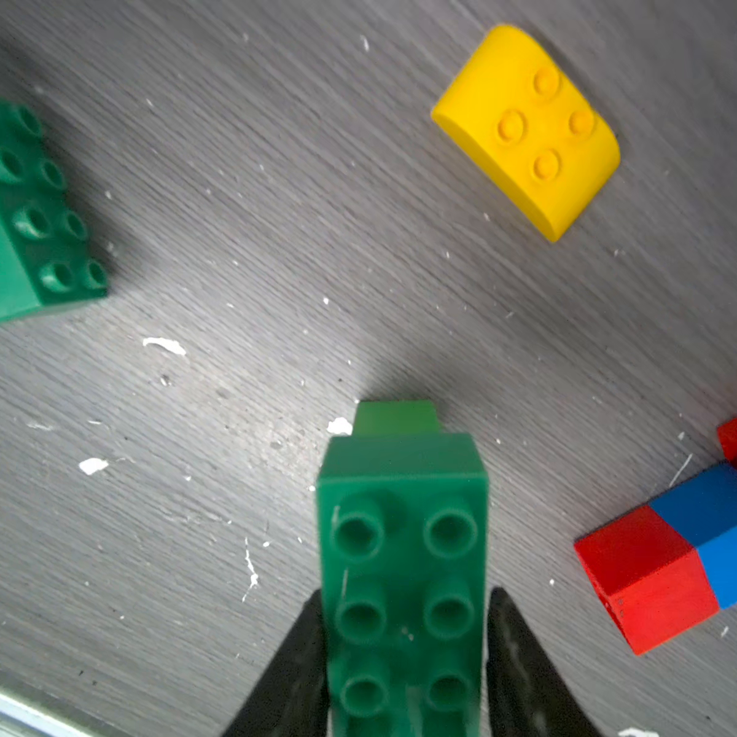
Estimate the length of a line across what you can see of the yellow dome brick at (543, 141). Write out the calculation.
Real span ~ 5.8 cm
Edge pixels: (467, 62), (594, 195)
Span in pixels = sqrt((594 - 467)**2 + (195 - 62)**2) = 184 px
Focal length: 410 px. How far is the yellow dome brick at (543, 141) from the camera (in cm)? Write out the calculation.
Distance = focal length * real span / span in pixels = 410 * 5.8 / 184 = 12.9 cm
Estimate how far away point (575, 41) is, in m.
0.14
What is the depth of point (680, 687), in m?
0.21
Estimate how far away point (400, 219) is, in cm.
15.5
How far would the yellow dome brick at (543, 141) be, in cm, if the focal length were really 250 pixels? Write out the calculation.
Distance = focal length * real span / span in pixels = 250 * 5.8 / 184 = 7.9 cm
